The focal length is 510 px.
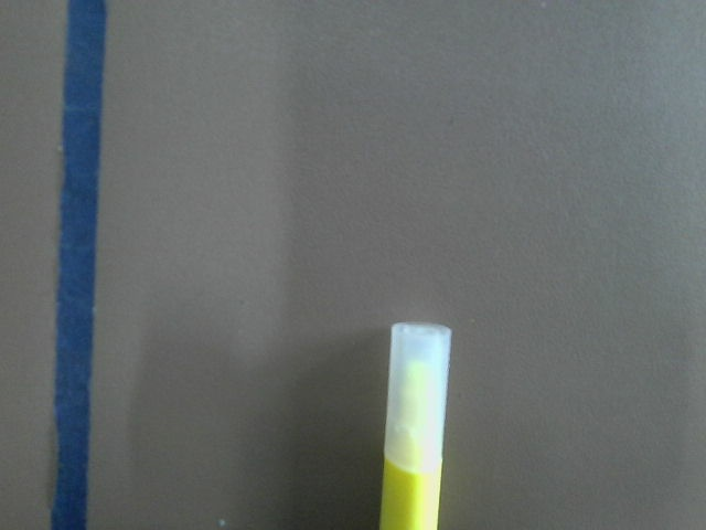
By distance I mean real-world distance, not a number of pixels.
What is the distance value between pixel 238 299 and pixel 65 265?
4.7cm

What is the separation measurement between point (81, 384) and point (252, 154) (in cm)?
7.9

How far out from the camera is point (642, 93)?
0.136 metres

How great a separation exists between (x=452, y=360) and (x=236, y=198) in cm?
7.4

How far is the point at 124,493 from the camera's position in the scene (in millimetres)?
145

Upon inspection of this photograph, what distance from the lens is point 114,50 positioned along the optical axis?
132mm

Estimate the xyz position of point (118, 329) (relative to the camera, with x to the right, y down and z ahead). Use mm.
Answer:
(-65, 18, 140)

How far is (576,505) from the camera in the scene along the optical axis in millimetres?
148

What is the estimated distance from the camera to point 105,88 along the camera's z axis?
0.133 m

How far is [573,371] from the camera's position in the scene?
144mm

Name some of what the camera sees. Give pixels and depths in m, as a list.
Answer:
- yellow pen [417,441]: 0.133 m

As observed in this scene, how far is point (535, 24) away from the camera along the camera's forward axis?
13.4 centimetres

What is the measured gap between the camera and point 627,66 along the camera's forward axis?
135 millimetres

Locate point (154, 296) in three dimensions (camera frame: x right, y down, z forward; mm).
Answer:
(-54, 9, 139)

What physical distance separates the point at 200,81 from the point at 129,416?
0.094 meters
